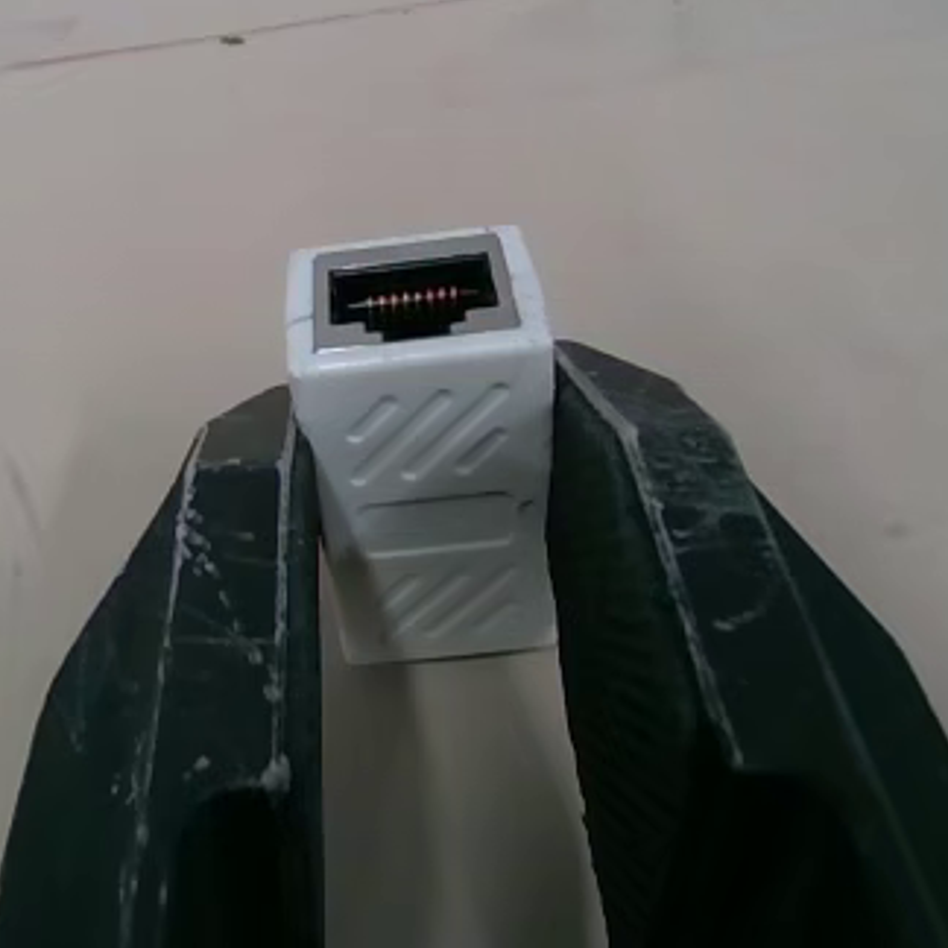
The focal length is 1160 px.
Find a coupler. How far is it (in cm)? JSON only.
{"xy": [419, 440], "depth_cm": 8.8}
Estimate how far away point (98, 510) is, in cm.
12.3
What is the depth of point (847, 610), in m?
0.064
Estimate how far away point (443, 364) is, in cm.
8.4
